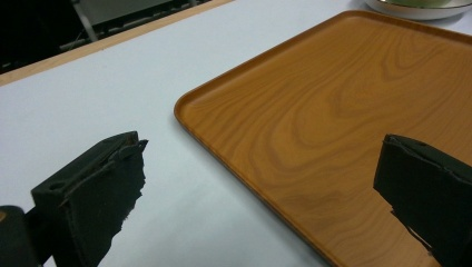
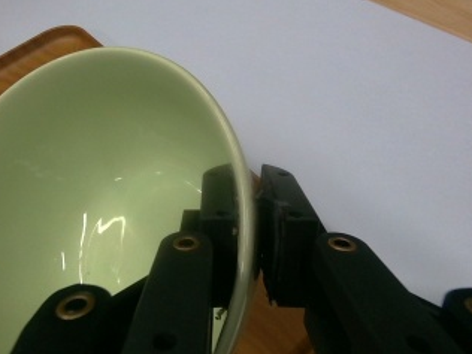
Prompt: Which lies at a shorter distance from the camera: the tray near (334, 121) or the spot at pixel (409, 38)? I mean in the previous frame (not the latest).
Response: tray near (334, 121)

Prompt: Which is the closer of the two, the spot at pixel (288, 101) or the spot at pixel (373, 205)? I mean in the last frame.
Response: spot at pixel (373, 205)

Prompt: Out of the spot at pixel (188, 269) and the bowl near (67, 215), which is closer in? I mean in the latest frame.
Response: spot at pixel (188, 269)

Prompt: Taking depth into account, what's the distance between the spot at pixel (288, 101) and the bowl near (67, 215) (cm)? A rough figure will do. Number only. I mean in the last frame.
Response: 19

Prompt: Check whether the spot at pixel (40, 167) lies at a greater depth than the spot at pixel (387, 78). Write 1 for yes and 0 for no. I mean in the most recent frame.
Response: 0

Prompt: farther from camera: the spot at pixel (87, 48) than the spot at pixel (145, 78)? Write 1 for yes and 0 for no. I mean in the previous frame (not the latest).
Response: 1

